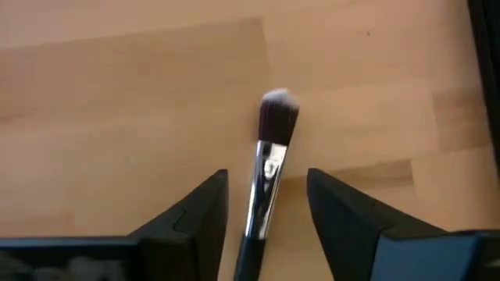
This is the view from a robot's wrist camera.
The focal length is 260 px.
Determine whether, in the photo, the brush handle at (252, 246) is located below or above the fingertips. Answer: Below
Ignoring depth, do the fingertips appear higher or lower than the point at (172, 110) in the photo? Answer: Lower
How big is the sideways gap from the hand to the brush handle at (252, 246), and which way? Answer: Left 0.3 inches
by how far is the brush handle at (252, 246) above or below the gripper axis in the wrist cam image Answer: Down 1.7 inches
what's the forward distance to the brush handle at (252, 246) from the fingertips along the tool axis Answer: 0.3 inches
